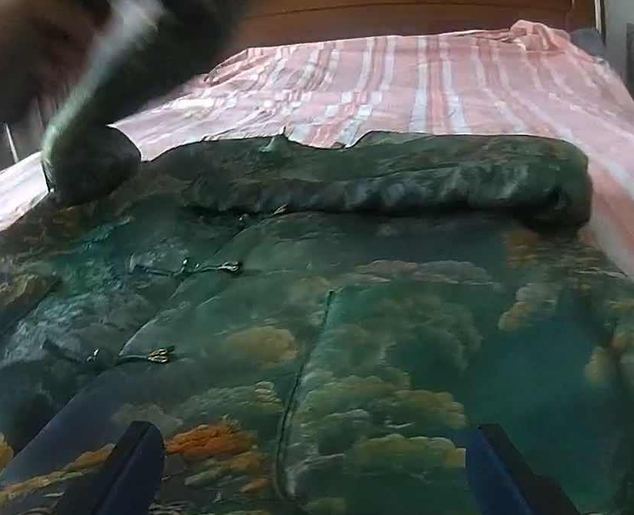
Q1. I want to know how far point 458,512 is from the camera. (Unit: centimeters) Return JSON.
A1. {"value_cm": 12.4}

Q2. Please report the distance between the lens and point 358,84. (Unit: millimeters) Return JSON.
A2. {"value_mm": 1369}

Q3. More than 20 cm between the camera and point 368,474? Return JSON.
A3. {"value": false}

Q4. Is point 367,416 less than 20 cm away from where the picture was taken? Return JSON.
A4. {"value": true}

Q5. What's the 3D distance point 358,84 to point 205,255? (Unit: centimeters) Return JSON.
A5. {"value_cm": 119.7}

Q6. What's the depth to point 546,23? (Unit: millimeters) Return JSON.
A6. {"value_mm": 1533}

